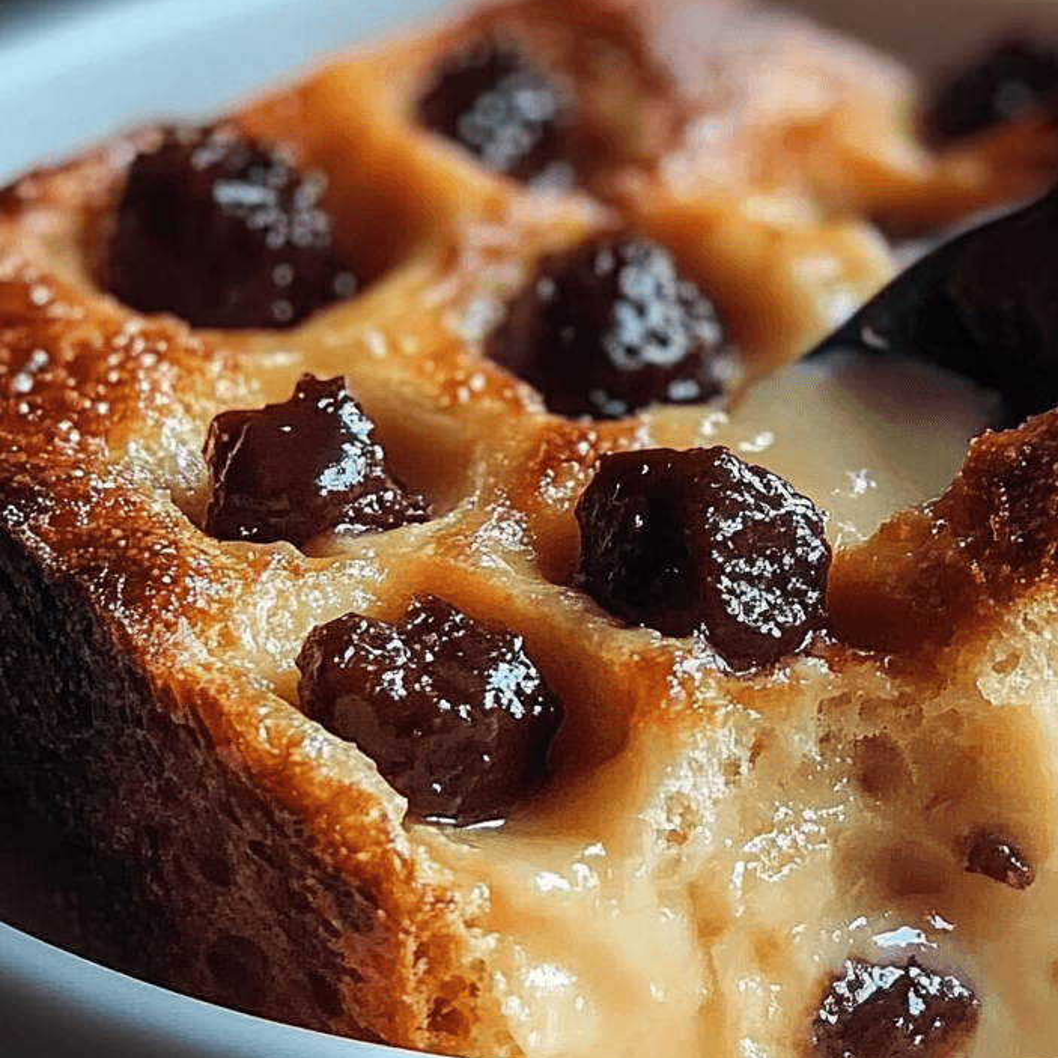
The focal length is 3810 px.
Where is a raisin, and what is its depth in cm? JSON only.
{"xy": [434, 708], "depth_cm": 22.5}
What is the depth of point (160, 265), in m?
0.258
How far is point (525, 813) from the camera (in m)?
0.227
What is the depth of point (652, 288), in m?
0.252
